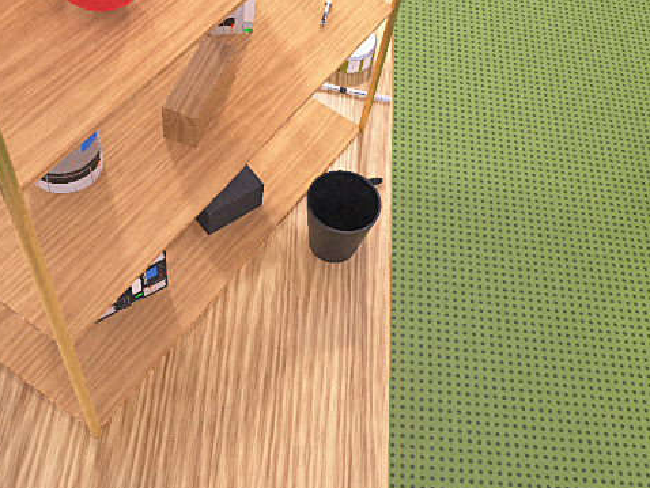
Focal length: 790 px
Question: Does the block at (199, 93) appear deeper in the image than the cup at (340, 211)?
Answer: no

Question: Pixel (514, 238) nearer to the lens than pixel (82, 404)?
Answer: no

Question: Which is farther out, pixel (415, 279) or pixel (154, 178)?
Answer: pixel (415, 279)

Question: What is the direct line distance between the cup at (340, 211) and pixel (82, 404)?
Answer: 0.387 metres

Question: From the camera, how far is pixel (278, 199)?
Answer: 0.994 metres

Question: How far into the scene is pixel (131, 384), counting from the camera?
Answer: 0.851 metres

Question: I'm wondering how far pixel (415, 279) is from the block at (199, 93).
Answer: 1.261 metres

